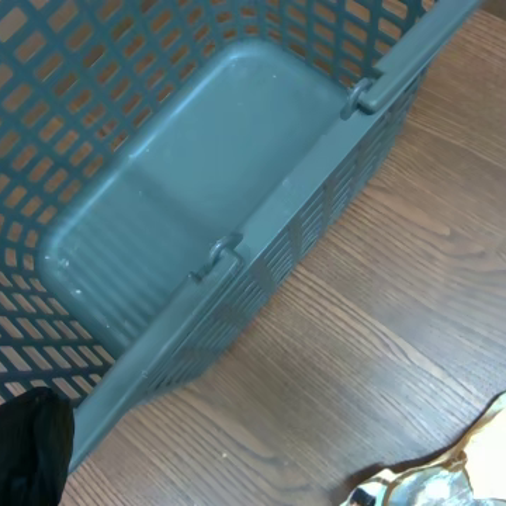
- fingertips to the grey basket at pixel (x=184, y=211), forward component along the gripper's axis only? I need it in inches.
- 15.4 in.
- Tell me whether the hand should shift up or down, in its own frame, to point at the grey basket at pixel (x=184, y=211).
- Down.
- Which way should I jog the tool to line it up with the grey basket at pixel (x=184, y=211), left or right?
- Left.
